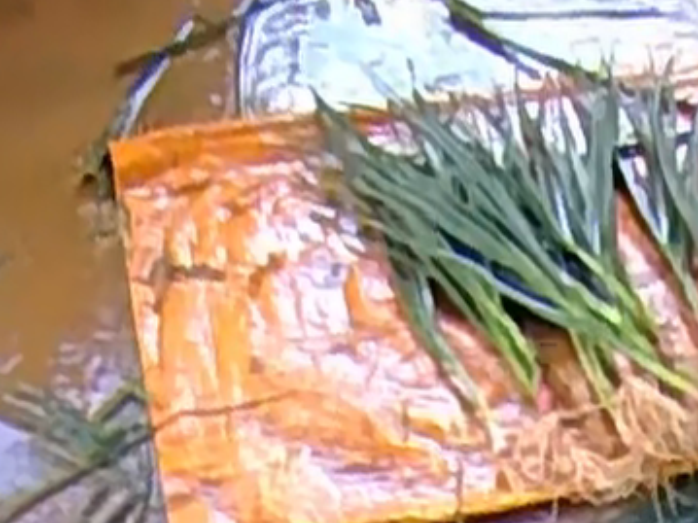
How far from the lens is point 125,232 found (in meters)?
1.188

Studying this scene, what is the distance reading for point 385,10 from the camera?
58.23 inches

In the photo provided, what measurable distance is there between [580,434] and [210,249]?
0.357 meters

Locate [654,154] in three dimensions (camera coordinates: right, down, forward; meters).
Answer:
(0.252, -0.088, 1.218)

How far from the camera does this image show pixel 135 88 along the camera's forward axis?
1.339 m

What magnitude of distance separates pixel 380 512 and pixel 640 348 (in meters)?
0.202

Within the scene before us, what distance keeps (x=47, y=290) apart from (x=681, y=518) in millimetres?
509

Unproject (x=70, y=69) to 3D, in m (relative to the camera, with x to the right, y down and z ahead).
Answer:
(-0.263, -0.182, 1.414)

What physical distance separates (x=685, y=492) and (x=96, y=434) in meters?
0.387

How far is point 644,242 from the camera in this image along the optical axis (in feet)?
3.612

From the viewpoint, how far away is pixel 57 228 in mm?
1202

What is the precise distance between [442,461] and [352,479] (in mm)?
60

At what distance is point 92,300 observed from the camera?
1118mm

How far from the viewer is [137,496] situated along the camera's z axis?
948 mm

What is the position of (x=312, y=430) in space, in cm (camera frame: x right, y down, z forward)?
(-2.4, 11.1, 97.1)

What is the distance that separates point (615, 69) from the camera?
1339 mm

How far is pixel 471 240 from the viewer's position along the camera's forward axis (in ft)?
3.472
